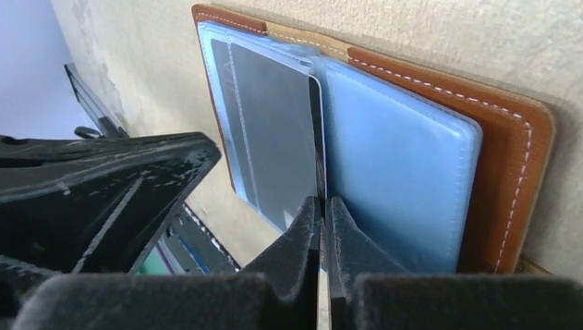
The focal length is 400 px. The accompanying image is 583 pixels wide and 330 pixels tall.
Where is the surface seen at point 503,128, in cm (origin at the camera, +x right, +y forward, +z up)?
(4.4, 8.0, 0.8)

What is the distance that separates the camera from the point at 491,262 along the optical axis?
0.10 m

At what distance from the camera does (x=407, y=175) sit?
101 millimetres

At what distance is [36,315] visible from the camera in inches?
1.35

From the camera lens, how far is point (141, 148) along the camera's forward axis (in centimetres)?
18.1

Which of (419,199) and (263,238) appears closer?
(419,199)

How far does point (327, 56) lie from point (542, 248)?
7.7cm

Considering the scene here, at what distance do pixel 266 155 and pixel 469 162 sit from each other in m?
0.10

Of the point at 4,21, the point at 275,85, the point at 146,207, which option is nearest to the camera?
the point at 275,85

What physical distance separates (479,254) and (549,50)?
0.170 ft

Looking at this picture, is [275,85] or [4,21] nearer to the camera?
[275,85]

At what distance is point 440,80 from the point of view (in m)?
0.09

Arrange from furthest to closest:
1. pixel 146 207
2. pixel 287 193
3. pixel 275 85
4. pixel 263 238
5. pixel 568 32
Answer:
pixel 263 238 → pixel 146 207 → pixel 287 193 → pixel 275 85 → pixel 568 32

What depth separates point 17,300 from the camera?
170 millimetres

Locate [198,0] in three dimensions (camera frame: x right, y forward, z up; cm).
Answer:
(-4.3, 19.0, 7.6)

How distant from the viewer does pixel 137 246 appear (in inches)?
7.73

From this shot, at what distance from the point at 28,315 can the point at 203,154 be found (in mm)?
159

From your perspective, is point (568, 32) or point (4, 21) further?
point (4, 21)

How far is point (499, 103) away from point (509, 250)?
0.118 feet

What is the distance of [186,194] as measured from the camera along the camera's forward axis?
7.84 inches

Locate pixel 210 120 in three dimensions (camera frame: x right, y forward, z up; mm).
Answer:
(-47, 238, 26)

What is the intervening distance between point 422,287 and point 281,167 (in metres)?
0.13

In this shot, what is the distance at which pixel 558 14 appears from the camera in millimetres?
68
